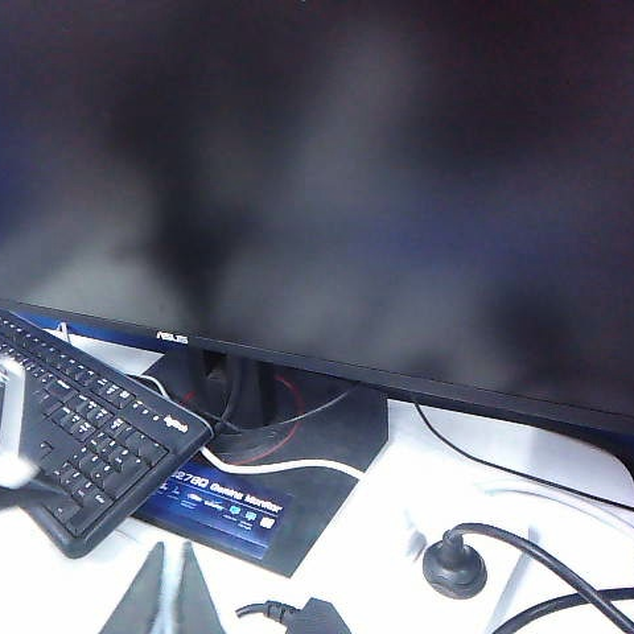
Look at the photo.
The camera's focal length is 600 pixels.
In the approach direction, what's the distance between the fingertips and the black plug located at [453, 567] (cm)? Roughly 17.4 centimetres
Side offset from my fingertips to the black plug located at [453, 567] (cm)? Right: 14.3 centimetres
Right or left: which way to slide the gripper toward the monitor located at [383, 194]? Right
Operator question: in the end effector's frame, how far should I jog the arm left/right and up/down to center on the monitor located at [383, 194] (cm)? Right: 8.1 centimetres; down: 2.3 centimetres
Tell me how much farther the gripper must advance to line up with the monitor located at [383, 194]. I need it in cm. Roughly 22.5 centimetres
